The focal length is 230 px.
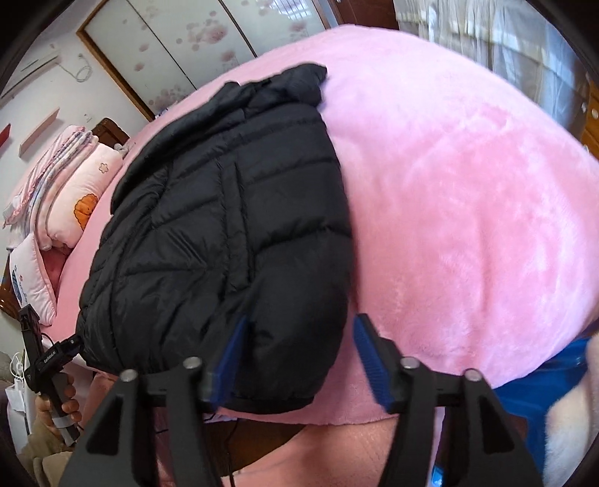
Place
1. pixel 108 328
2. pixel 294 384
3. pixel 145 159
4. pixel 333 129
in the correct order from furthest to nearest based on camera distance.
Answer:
pixel 145 159
pixel 333 129
pixel 108 328
pixel 294 384

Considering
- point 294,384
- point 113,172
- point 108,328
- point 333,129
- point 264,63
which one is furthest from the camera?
point 113,172

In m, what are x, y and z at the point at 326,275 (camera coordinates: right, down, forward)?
(0.014, 0.010, 0.128)

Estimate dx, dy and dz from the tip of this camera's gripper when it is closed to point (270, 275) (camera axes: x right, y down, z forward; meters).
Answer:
(-0.019, -0.026, 0.007)

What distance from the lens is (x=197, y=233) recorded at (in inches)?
7.55

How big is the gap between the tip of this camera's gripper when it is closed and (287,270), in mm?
31

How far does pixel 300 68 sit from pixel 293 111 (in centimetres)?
16.4

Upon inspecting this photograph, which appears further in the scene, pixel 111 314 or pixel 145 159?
pixel 145 159

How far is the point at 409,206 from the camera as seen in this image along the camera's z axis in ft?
0.53

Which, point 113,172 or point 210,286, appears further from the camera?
point 113,172

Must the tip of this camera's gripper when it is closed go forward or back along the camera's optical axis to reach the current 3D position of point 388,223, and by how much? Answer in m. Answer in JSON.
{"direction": "forward", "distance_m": 0.033}

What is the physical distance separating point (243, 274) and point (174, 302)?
6.2 centimetres

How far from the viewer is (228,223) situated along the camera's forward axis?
185mm

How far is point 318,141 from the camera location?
0.19 metres

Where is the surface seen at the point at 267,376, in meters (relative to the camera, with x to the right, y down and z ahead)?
(-0.017, 0.060, 0.104)

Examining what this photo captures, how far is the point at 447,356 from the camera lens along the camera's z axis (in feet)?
0.35

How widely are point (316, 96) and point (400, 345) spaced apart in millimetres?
315

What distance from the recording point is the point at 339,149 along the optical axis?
0.22 m

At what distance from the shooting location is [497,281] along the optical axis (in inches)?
4.24

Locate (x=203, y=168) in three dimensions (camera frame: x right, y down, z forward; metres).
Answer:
(-0.118, -0.109, 0.247)

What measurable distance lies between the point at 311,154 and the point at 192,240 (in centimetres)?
13.0

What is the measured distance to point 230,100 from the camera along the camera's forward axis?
26.9cm

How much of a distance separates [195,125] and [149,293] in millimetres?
265

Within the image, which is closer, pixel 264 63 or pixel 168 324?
pixel 168 324

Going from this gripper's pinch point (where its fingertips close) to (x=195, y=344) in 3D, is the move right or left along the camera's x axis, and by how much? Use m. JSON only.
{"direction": "left", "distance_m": 0.066}

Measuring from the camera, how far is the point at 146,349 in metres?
0.14

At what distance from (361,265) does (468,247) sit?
0.263 feet
